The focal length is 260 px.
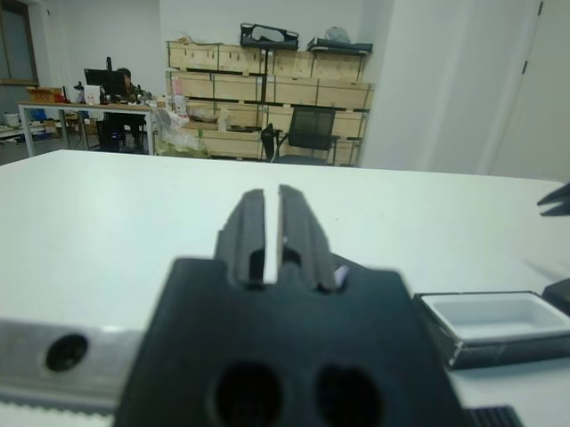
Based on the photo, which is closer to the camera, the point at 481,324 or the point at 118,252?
the point at 481,324

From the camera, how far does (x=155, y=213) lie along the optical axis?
1.222 ft

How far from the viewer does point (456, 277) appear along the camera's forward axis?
27.2 cm

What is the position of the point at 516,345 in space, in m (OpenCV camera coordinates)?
(0.158, 0.084, 0.164)

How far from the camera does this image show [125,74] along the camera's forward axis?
308.7cm

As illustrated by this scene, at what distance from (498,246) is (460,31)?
3.418 meters

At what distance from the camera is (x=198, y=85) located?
317.7 cm

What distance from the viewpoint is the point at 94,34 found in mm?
3397

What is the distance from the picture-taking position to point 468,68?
2723mm

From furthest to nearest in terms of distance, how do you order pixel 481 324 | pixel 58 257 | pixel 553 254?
pixel 553 254
pixel 58 257
pixel 481 324

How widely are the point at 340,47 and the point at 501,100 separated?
72.86 inches

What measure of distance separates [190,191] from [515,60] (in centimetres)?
380.8

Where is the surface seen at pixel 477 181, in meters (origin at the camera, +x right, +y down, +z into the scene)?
(0.516, -0.084, 0.653)

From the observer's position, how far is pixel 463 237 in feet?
1.174

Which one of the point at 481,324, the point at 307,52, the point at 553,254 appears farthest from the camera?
the point at 307,52

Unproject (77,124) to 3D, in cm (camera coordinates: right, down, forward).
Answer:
(-257.0, -119.4, 343.7)

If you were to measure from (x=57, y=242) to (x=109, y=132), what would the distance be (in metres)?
3.462

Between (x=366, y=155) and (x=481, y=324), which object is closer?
(x=481, y=324)

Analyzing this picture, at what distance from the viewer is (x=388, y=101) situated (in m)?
2.935

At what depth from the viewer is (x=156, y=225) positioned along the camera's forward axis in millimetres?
338

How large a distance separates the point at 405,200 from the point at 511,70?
3494mm

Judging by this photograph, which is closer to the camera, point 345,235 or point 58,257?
point 58,257

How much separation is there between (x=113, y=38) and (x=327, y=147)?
313.6 cm
